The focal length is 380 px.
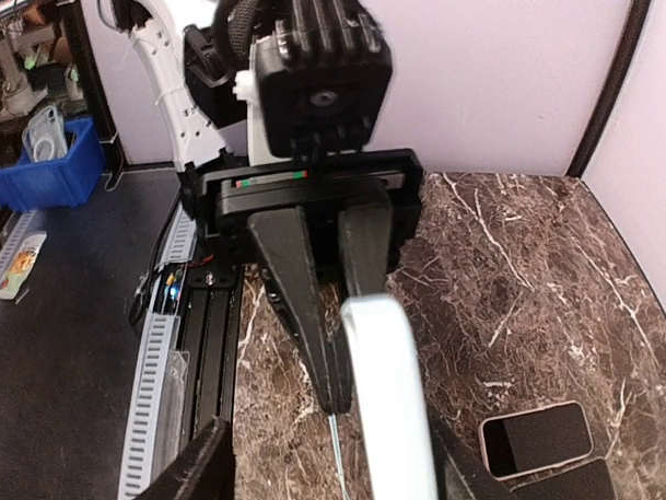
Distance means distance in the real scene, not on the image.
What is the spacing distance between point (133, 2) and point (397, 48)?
0.414 metres

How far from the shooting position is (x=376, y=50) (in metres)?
0.080

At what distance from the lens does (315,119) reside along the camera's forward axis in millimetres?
105

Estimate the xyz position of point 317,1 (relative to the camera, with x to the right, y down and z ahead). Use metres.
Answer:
(-0.004, -0.063, 0.081)

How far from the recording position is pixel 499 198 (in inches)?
25.52

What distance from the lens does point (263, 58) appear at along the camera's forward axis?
0.265 feet

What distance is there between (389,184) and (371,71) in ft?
0.275

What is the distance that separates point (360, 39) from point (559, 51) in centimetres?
71.5

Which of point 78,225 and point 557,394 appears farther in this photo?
point 78,225

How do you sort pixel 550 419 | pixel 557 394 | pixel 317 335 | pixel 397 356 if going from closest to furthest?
pixel 397 356
pixel 317 335
pixel 550 419
pixel 557 394

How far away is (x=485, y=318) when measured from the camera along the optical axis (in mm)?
477

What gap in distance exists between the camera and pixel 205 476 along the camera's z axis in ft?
0.232

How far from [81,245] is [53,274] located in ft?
0.230

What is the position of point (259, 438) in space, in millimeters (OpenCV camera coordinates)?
(-78, 204, 367)

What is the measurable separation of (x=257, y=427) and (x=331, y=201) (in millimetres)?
322

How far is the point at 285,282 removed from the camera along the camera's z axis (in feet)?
0.438

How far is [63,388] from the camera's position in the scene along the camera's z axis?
0.370 m

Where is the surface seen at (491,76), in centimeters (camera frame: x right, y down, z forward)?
(29.3, -31.8, 59.8)

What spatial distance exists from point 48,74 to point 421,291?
1234 millimetres

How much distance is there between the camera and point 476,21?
0.521 m

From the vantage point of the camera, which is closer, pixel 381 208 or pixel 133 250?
pixel 381 208

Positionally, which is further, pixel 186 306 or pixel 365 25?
pixel 186 306

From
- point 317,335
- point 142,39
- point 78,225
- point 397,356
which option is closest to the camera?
point 397,356
